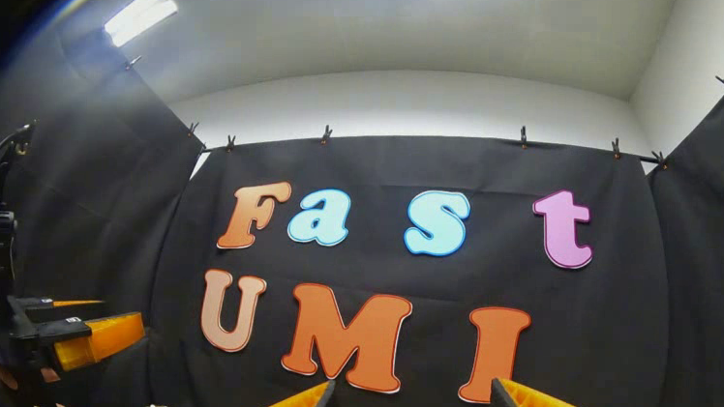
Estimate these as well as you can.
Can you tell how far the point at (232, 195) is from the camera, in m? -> 1.139 meters
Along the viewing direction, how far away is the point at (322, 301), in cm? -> 81.4 centimeters
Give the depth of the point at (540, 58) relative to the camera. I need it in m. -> 2.036 meters
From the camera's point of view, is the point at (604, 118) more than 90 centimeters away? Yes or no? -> Yes
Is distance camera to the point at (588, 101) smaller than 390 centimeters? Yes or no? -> Yes
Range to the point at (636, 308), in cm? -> 54.3 centimeters
